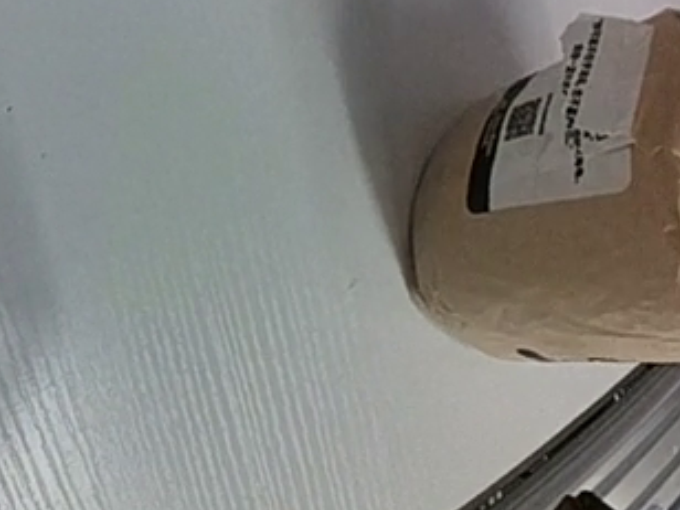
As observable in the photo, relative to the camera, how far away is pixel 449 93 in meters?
0.29

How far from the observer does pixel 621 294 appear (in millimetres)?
218

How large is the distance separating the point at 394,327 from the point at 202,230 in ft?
0.28

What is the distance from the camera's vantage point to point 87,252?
20.3cm

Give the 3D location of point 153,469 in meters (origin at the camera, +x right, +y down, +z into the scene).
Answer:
(-0.054, 0.066, 0.217)

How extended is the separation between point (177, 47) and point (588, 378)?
0.842ft

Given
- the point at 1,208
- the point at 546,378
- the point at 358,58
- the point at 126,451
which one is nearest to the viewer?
the point at 1,208

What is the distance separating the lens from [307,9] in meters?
0.25

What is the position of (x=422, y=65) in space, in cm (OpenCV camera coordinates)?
(3.3, -7.3, 28.7)

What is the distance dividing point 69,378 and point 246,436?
63 mm

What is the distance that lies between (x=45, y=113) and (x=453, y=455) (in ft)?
0.67

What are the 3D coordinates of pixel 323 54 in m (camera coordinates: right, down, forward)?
(-0.005, -0.070, 0.256)

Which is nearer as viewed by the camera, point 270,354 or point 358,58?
point 270,354

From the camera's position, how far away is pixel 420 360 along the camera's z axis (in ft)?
0.94

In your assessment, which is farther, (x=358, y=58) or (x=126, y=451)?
(x=358, y=58)

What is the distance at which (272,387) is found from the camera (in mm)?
243

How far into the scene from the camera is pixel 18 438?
0.19 metres

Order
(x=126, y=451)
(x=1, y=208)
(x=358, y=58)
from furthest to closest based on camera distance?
(x=358, y=58)
(x=126, y=451)
(x=1, y=208)

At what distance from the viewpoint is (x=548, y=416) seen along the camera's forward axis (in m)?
0.34

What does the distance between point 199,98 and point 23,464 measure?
122 millimetres

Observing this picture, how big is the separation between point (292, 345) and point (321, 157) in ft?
0.21

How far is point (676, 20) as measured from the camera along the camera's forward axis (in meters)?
0.21
